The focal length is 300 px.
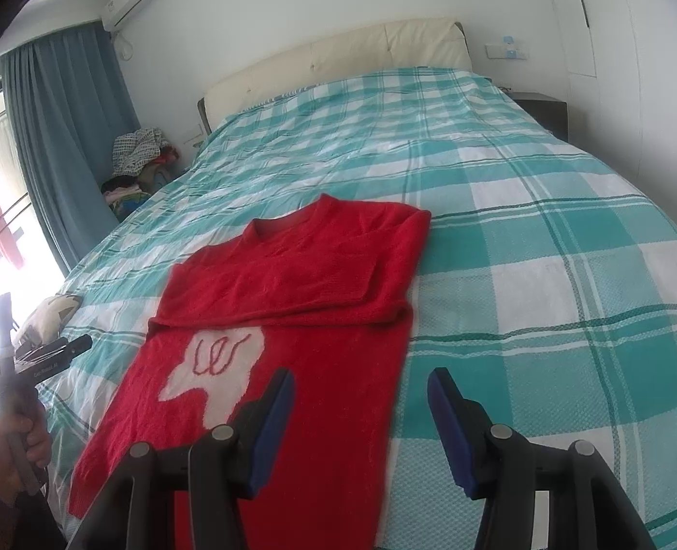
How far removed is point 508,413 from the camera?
0.154 m

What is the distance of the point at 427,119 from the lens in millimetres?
846

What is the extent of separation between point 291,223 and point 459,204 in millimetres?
244

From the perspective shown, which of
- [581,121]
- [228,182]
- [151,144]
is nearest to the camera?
[228,182]

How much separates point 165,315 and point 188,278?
7.3cm

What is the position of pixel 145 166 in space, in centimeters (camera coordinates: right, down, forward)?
(-151.6, -87.3, 185.7)

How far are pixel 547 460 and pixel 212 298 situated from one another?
37.4 cm

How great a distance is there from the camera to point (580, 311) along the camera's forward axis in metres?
0.185

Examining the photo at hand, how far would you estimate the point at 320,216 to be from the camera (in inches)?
16.25

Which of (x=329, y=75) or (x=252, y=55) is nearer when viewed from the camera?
(x=329, y=75)

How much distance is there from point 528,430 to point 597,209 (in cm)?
27.1

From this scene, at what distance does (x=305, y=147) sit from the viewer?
101.2 centimetres

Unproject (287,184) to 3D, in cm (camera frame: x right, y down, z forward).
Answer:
(-11.5, -20.1, 63.3)

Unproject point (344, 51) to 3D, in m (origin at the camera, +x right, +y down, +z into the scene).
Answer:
(0.005, -1.203, 1.271)

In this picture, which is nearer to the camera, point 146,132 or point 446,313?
point 446,313

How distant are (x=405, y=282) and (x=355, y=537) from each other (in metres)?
0.214

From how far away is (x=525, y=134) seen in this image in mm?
508

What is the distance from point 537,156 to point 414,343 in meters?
0.403

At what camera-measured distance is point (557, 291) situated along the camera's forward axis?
0.681ft

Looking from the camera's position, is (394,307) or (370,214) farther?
(370,214)

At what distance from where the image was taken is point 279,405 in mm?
96

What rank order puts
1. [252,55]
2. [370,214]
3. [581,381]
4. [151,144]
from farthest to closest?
[151,144]
[252,55]
[370,214]
[581,381]

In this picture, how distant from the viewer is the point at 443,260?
291mm
